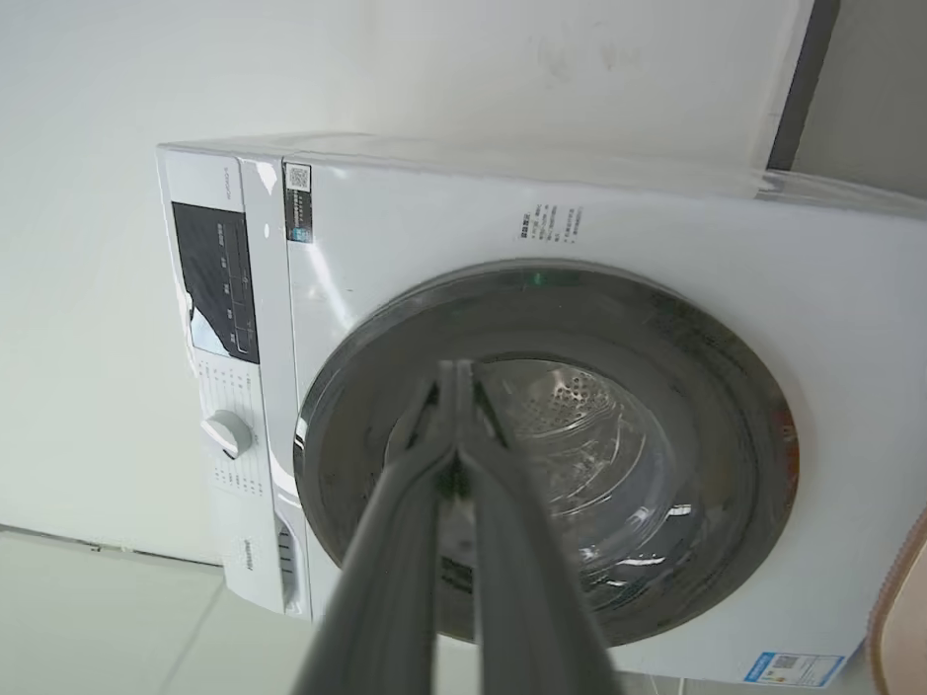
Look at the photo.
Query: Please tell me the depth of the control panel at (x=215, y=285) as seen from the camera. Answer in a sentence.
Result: From where the picture was taken, the control panel at (x=215, y=285) is about 0.48 metres away.
